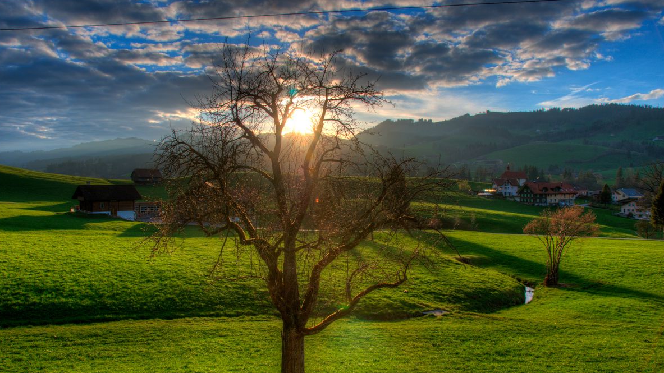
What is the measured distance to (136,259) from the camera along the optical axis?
29.3m

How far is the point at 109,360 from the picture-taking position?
15.1 metres

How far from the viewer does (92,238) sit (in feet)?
124

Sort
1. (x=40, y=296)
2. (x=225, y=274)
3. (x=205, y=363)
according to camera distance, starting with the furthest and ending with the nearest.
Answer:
(x=225, y=274), (x=40, y=296), (x=205, y=363)

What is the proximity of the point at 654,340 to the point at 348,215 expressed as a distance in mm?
21743

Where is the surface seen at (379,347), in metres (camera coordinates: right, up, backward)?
(2.43, -8.26, -18.05)

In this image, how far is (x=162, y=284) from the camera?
24.6 meters

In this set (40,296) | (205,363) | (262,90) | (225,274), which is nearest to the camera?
(262,90)

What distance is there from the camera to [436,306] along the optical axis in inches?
1014

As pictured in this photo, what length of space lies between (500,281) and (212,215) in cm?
3094

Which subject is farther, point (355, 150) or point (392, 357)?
point (392, 357)

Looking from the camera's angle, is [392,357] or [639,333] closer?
[392,357]

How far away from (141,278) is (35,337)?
8.34 m

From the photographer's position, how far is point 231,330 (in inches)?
760

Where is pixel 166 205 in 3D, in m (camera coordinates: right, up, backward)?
(-4.89, -0.55, -10.27)

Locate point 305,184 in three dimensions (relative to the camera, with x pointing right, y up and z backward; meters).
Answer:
(-0.78, 0.05, -10.02)

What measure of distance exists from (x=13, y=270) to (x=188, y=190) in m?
23.5

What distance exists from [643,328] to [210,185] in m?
27.7

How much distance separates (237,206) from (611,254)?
1953 inches

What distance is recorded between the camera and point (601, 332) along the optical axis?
21332 mm

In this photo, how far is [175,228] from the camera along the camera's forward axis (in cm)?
981

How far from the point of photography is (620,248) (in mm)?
46626
